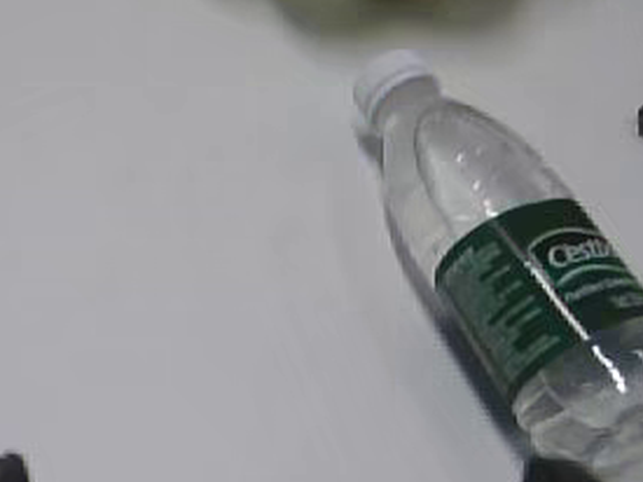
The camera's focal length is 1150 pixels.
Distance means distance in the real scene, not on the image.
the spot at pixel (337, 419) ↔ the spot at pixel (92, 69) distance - 194 mm
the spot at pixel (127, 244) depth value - 432 mm
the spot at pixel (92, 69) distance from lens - 487 mm
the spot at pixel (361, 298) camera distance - 426 mm
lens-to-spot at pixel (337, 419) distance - 394 mm
